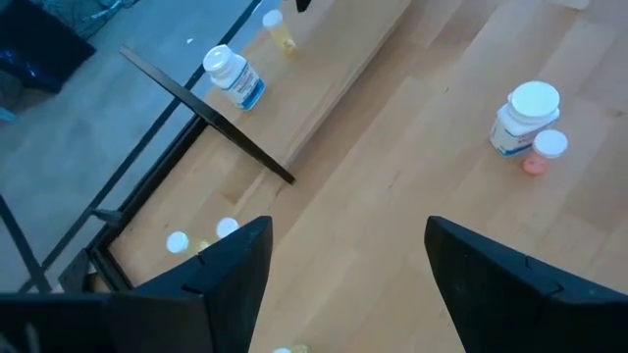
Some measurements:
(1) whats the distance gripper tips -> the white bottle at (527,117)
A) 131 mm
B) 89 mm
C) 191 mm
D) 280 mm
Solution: D
